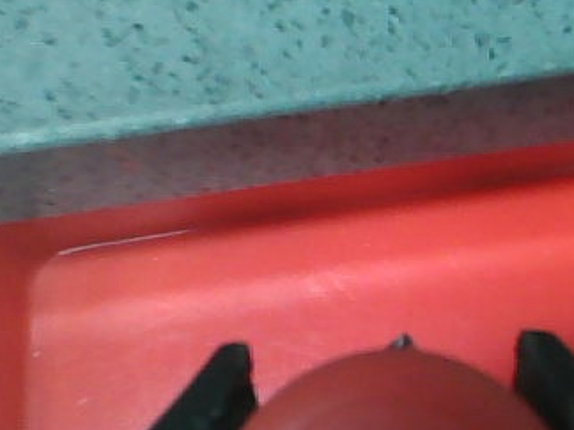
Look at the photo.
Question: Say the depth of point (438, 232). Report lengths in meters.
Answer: Approximately 0.249 m.

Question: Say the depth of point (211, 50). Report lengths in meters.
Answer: Approximately 0.174 m.

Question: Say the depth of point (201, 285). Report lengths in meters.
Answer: Approximately 0.255 m.

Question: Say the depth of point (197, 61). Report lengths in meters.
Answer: Approximately 0.174 m.

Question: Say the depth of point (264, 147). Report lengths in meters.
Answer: Approximately 0.183 m.

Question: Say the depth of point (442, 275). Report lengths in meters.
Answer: Approximately 0.246 m.

